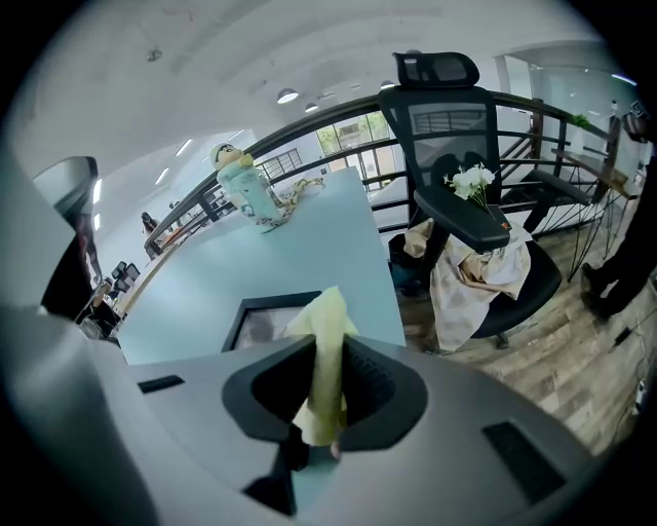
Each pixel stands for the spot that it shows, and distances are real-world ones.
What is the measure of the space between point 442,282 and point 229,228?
75.7 cm

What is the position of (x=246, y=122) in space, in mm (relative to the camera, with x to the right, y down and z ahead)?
(-2333, -3851, 3325)

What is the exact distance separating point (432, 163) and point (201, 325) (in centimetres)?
77.9

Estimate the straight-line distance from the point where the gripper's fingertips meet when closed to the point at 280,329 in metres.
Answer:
0.060

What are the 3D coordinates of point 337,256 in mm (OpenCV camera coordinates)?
(14, 2, 209)

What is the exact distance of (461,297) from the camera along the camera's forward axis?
334 mm

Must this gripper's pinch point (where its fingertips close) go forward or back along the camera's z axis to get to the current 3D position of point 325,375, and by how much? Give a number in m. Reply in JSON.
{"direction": "back", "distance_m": 0.023}

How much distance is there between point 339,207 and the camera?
12.79 inches

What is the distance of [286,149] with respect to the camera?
523.6 centimetres

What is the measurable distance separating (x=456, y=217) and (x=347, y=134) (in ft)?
22.009

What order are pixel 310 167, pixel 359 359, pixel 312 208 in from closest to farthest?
1. pixel 359 359
2. pixel 312 208
3. pixel 310 167

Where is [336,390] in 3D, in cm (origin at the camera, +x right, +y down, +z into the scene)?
(0.6, 9.1, 8.2)

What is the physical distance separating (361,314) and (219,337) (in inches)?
7.37

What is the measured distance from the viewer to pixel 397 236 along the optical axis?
2.682 ft

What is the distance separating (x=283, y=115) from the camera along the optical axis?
13.637ft

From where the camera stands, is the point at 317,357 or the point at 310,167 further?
the point at 310,167

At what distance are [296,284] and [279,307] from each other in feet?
0.134

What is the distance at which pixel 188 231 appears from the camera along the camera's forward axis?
112.7 cm

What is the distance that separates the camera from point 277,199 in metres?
0.371

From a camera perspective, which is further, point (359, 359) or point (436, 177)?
point (436, 177)

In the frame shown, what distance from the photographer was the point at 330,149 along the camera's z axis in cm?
552.0

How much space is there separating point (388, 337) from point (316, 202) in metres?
0.354

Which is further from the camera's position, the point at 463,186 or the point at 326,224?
the point at 463,186

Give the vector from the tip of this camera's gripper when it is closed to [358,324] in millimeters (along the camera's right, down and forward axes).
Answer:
(36, 10, 24)

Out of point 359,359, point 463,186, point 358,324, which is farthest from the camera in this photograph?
point 463,186

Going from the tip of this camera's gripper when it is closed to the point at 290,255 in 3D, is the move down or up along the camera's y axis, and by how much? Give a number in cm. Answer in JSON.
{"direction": "up", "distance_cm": 5.2}

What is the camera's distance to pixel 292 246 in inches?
10.60
